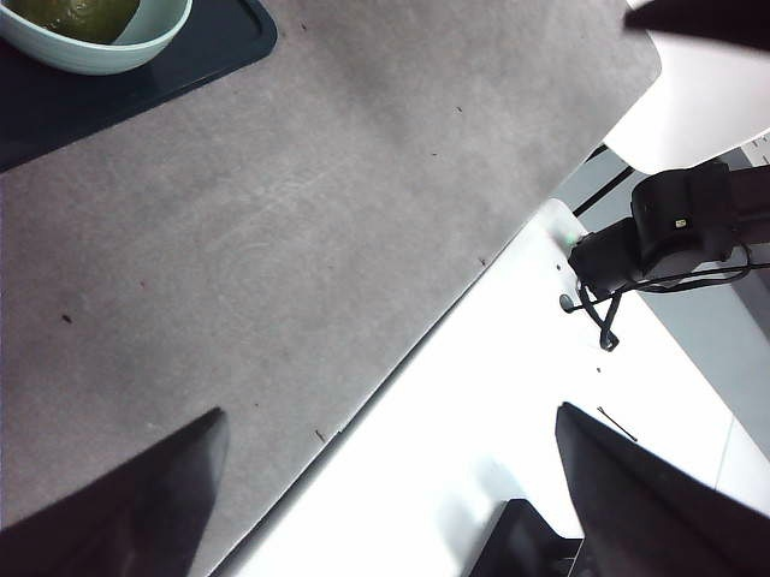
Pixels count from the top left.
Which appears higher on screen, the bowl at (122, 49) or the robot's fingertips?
the bowl at (122, 49)
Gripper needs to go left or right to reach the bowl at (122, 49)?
left
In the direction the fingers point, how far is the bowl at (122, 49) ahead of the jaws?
about 22 cm
